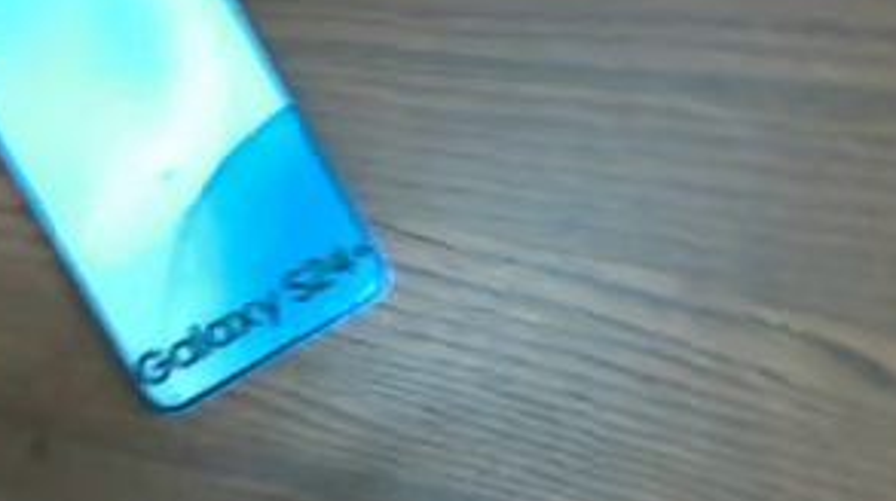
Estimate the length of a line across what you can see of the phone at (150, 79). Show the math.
Physical size ≈ 7.3 cm
Edges: (5, 163), (249, 24)
Apparent size = sqrt((249 - 5)^2 + (163 - 24)^2) = 281 px
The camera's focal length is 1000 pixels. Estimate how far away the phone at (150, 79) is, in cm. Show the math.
Depth = focal length * physical size / apparent size = 1000 * 7.3 / 281 = 26.0 cm
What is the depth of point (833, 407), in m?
0.292
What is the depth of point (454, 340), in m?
0.279
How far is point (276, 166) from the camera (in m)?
0.263
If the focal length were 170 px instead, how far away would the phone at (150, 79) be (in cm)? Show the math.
Depth = focal length * physical size / apparent size = 170 * 7.3 / 281 = 4.4 cm
